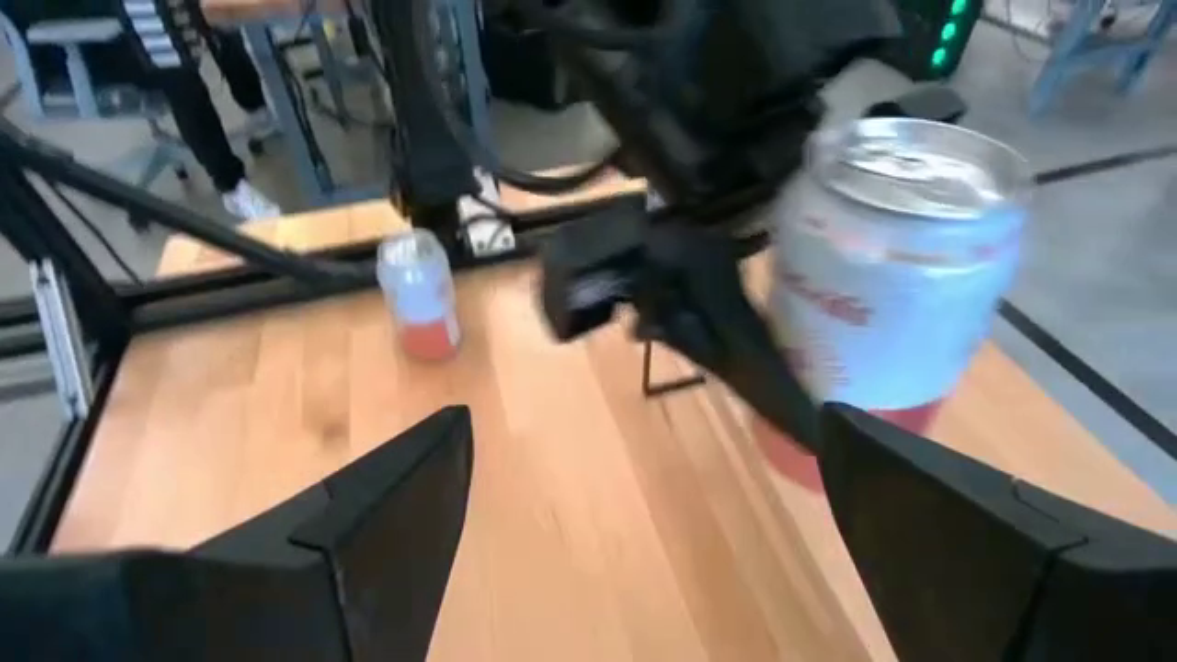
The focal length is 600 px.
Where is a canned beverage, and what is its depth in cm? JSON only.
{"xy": [414, 276], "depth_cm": 53.4}
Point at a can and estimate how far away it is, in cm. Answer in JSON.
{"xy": [902, 210], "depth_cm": 15.5}
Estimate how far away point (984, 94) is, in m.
2.79
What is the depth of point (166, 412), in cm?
57.2
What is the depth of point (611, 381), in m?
0.58
